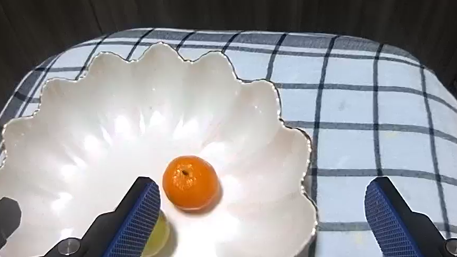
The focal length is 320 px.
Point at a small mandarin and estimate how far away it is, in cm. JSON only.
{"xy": [189, 180], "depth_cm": 24.0}
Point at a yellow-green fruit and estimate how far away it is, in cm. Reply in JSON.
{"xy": [163, 233], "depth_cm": 22.4}
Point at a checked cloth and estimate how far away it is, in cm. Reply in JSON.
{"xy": [376, 114], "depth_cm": 32.7}
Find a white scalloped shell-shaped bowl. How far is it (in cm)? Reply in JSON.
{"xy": [113, 126], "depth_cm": 30.4}
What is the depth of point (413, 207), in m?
0.253
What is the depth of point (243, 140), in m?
0.287
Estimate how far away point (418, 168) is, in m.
0.280
